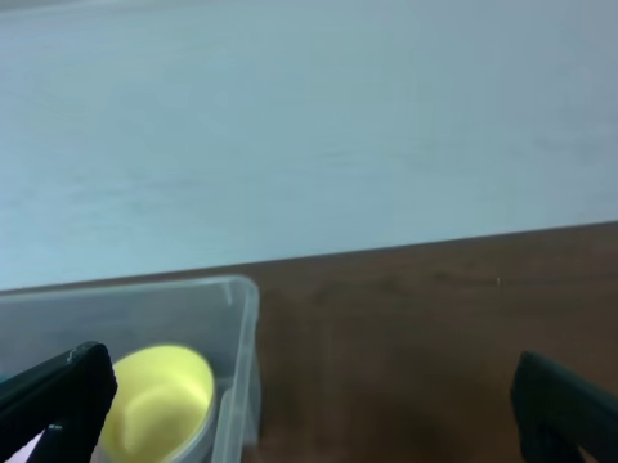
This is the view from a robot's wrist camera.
Straight-line range from the fingertips to the yellow cup at (162,403): thirty-five centimetres.
